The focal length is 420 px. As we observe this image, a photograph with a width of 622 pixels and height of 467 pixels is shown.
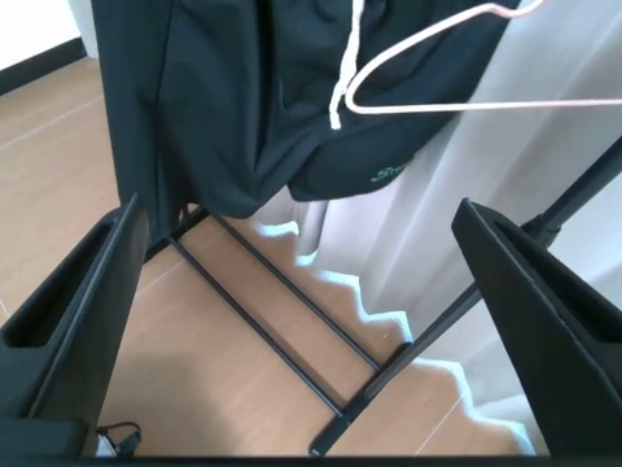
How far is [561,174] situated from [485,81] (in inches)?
6.65

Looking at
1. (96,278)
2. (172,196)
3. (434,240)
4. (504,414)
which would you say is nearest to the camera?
(96,278)

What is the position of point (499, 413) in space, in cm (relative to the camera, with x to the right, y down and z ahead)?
(48.0, 46.2, 112.4)

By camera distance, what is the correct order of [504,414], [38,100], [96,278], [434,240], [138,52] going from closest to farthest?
[96,278], [138,52], [434,240], [504,414], [38,100]

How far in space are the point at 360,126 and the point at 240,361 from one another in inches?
31.97

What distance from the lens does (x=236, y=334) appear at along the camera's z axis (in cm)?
122.0

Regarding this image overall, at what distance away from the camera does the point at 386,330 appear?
1.288 meters

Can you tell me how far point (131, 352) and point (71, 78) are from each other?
50.02 inches

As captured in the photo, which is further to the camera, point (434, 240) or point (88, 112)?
point (88, 112)

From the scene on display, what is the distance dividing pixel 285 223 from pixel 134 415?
2.366ft

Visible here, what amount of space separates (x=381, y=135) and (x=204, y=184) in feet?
0.935

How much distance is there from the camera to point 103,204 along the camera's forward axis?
1387mm

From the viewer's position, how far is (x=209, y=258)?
134.2 cm

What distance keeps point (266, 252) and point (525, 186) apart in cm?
85.3

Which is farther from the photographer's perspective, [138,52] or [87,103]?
[87,103]

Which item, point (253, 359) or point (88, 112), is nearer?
point (253, 359)

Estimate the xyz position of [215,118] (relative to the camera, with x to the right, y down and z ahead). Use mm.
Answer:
(-127, -152, 542)

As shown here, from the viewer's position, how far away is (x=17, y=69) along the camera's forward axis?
5.090 feet

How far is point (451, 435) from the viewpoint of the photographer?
1.153m

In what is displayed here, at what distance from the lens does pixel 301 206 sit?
1239 mm

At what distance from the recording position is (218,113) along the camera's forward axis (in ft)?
1.759

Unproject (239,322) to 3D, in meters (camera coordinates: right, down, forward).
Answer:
(-0.220, 0.265, 1.241)

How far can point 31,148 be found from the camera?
1.465 meters
